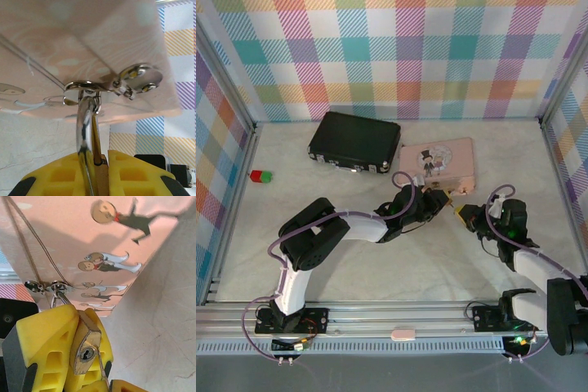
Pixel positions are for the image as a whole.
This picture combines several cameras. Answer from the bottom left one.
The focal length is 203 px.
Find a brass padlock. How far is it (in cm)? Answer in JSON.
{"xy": [82, 346], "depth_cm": 10.9}
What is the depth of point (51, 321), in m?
0.114
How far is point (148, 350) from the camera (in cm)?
24.3
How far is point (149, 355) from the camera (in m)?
0.240
